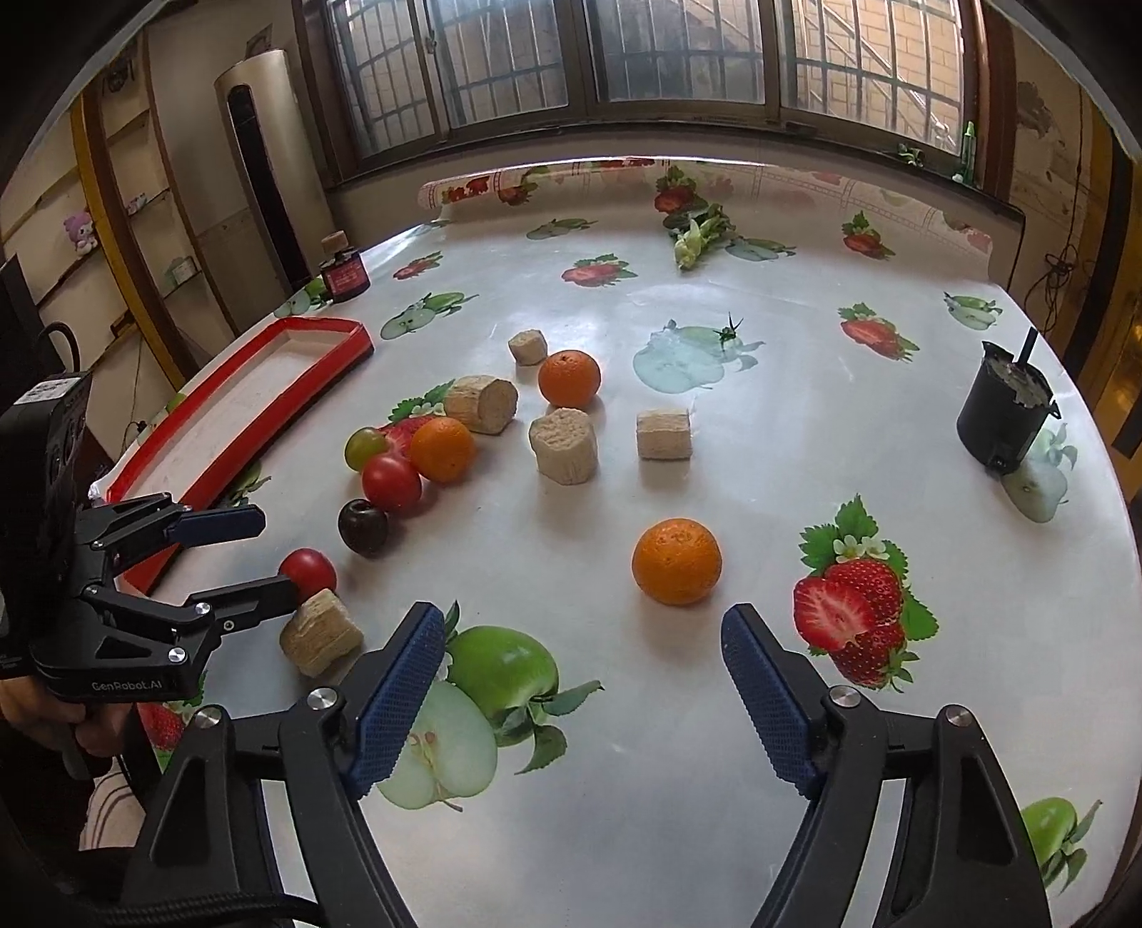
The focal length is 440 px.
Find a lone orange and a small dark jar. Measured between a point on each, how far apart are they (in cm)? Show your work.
Lone orange: pixel (675, 561), depth ~ 15.9 cm
Small dark jar: pixel (345, 275), depth ~ 44.9 cm
Gap in the image plane ~ 45.0 cm
Depth gap = 44.9 - 15.9 = 29.0 cm
Distance = sqrt(gap in the image plane**2 + depth gap**2) = sqrt(45.0**2 + 29.0**2) = 53.5 cm
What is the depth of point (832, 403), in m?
0.24
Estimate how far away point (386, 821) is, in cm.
12.3
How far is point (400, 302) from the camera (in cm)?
42.4
